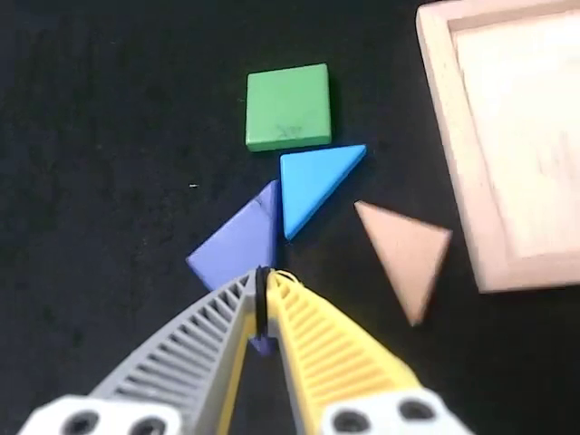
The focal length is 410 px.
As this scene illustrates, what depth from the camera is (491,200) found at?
5.77 inches

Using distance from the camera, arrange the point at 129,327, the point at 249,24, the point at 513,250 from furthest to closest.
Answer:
the point at 249,24 > the point at 129,327 > the point at 513,250

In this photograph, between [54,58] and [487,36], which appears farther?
[54,58]

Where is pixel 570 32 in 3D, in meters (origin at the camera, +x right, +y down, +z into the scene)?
(0.115, -0.072, 0.163)

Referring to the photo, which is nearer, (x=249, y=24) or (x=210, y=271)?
(x=210, y=271)

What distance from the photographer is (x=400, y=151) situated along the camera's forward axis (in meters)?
0.164

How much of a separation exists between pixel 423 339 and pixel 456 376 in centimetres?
1.5

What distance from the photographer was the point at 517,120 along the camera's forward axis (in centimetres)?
15.6

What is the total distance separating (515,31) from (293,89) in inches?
3.64

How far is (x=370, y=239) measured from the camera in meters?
0.155

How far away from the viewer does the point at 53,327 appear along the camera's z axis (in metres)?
0.172

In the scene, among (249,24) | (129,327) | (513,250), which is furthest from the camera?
(249,24)

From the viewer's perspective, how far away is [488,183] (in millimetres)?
150

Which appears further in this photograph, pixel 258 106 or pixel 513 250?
pixel 258 106

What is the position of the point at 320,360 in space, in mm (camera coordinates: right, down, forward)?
(9, 33, 91)

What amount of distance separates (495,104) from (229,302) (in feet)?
0.412

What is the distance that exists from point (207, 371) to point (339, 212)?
3.52 inches

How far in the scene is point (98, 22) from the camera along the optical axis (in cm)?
21.6

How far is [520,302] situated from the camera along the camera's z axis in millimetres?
140

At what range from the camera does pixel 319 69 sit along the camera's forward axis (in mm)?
171

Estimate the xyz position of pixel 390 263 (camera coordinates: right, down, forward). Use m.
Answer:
(0.039, 0.018, 0.148)

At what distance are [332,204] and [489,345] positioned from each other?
0.073 m

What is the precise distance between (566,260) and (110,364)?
169 mm
